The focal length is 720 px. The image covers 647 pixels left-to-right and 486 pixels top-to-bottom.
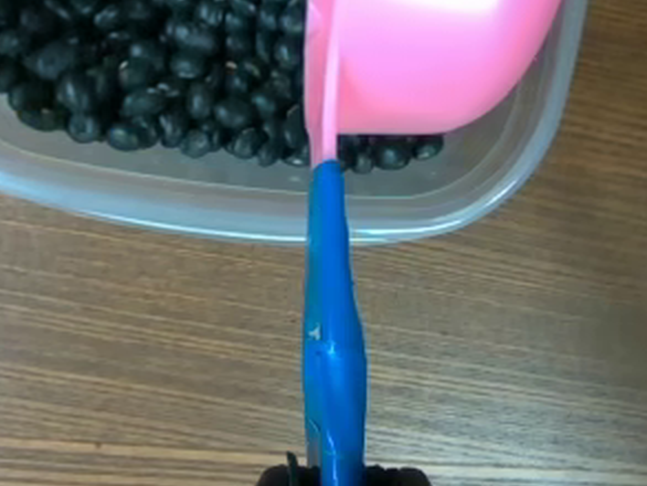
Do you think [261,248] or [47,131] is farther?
[261,248]

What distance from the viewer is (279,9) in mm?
204

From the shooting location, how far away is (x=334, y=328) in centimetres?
9.2

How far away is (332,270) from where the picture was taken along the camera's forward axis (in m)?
0.096

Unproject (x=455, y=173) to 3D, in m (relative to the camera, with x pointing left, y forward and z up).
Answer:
(-0.035, 0.187, 0.018)

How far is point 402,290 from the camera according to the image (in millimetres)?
261

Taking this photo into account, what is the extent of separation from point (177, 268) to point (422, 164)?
93 millimetres

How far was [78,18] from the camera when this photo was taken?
0.195 meters

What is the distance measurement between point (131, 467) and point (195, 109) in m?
0.138

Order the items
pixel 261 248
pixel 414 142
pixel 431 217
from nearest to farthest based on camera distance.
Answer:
pixel 431 217 → pixel 414 142 → pixel 261 248

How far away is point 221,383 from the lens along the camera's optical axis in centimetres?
25.9

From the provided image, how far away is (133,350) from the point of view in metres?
0.251

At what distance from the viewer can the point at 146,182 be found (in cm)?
17.3

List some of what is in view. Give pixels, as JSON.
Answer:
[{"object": "clear rounded-rectangular plastic tub", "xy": [206, 210]}]

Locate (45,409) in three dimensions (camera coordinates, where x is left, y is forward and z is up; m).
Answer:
(0.096, 0.251, -0.058)

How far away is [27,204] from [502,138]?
0.152m

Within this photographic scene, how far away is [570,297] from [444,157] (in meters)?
0.104

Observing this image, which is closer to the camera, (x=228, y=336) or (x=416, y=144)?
(x=416, y=144)
